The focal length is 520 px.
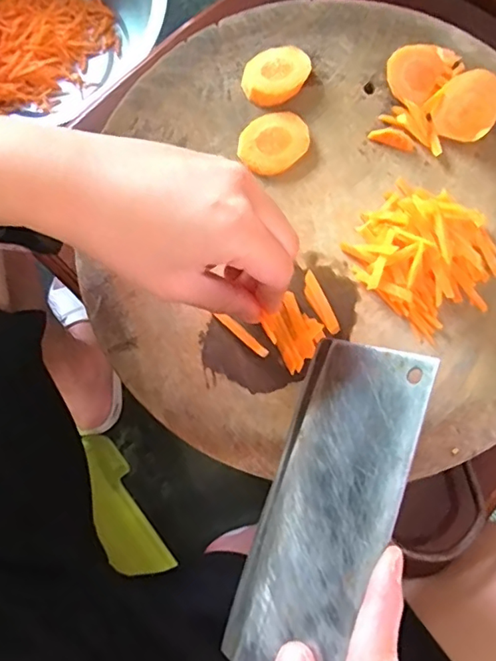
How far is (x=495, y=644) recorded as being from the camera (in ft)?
0.984

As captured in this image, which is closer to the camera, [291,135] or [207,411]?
[207,411]

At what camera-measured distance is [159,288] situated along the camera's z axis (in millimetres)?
271

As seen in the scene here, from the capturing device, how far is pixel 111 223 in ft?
0.807

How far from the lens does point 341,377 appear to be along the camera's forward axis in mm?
287

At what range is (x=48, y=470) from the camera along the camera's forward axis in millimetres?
461

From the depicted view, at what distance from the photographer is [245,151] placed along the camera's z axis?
14.31 inches

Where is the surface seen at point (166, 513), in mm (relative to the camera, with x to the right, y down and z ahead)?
(-120, 270, 772)

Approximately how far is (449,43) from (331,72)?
8.9cm

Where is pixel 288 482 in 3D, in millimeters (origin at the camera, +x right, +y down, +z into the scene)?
(23, 85, 291)

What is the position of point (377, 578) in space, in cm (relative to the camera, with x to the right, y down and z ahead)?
(5.7, 10.9, 23.1)

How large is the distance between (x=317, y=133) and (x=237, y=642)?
0.323 m

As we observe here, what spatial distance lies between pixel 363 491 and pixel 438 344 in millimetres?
123

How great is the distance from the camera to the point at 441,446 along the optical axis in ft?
1.053

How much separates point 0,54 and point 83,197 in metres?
0.600

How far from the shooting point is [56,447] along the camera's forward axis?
1.524 ft

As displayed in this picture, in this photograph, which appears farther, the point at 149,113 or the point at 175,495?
the point at 175,495

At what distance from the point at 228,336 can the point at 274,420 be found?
61 millimetres

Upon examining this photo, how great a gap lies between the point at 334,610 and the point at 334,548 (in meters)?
0.027

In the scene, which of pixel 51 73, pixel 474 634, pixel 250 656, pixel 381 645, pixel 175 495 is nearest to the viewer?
pixel 381 645

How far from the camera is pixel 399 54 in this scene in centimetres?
36.4

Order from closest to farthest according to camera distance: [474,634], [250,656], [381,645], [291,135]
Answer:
[381,645] < [250,656] < [474,634] < [291,135]

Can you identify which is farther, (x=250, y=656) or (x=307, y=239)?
(x=307, y=239)
